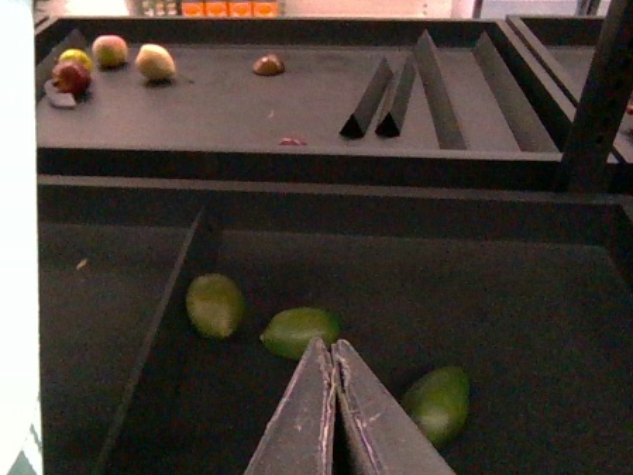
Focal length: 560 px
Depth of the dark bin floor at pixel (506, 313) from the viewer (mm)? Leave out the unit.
705
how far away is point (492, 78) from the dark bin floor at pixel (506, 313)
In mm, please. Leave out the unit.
730
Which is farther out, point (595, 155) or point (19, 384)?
point (595, 155)
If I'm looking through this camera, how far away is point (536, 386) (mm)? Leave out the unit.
612
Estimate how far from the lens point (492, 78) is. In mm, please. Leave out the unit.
1261
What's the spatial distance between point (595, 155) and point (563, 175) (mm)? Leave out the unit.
54
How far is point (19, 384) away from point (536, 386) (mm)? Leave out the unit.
578
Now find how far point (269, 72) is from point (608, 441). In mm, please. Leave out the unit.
1046
